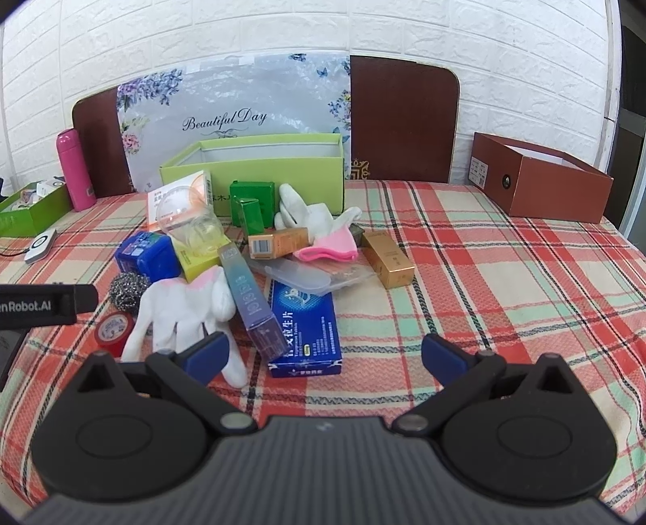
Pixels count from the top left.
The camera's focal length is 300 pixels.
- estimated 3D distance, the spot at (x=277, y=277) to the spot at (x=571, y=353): 12 inches.
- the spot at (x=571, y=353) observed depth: 9 inches.
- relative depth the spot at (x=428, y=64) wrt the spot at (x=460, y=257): 4 inches.
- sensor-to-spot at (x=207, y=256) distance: 12 inches.
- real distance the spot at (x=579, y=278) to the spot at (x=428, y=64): 18 inches.
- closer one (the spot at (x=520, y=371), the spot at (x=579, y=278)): The spot at (x=520, y=371).
